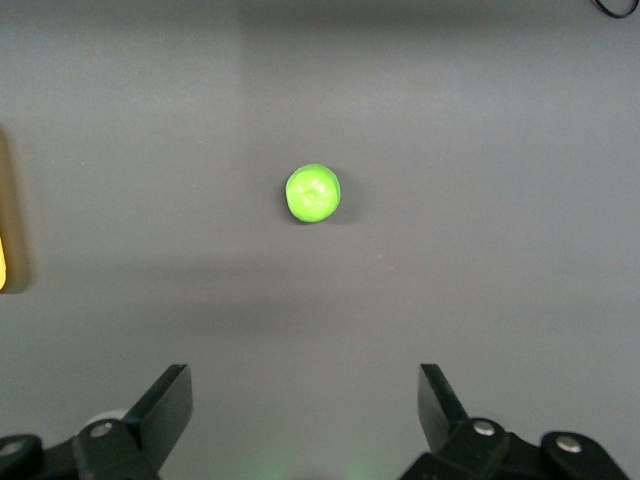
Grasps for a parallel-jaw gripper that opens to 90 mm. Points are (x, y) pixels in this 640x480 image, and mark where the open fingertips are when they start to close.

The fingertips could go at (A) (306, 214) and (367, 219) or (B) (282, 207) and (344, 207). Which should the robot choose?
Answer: B

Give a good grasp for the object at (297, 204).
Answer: [[282, 179], [343, 205]]

